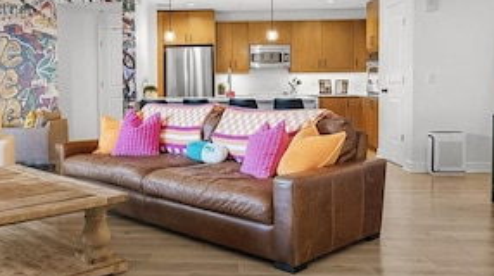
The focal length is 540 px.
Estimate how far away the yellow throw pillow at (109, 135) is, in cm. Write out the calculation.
Endpoints: (111, 116), (105, 154)
Real size ≈ 35.7 cm
Apparent size = √((111 - 105)² + (154 - 116)²) = 38 px
Depth = focal length × real size / apparent size = 540 × 35.7 / 38 = 507.3 cm
